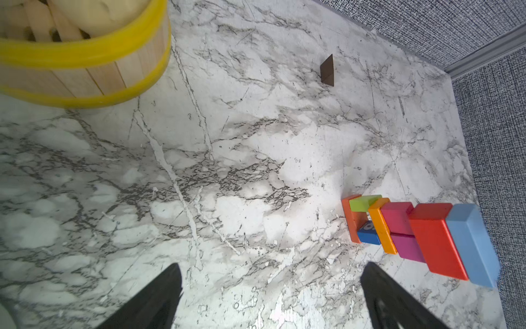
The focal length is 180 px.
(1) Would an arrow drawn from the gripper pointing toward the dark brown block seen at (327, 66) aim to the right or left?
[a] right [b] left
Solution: [a]
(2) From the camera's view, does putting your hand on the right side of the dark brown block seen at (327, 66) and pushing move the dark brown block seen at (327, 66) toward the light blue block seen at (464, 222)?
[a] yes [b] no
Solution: [b]
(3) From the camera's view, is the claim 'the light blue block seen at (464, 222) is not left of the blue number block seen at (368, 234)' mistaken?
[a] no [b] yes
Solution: [a]
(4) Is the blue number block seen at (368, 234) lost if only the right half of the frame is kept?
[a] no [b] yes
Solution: [a]
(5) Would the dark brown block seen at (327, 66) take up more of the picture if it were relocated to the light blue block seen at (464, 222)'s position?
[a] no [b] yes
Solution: [b]
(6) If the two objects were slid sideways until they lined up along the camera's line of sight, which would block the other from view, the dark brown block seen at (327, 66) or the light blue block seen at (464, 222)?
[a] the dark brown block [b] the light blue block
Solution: [b]
